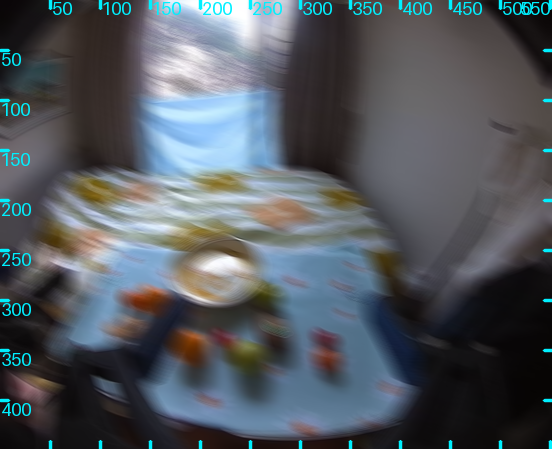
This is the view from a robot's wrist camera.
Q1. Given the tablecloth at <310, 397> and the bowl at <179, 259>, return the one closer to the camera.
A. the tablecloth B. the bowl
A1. A

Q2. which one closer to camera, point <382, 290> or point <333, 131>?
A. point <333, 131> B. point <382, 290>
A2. B

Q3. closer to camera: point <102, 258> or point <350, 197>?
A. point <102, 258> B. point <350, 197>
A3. A

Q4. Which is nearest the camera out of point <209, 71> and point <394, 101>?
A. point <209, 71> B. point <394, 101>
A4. B

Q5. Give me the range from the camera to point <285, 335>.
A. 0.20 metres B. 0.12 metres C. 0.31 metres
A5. C

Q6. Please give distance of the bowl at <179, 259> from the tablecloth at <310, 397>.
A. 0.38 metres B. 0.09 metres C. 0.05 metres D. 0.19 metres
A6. A

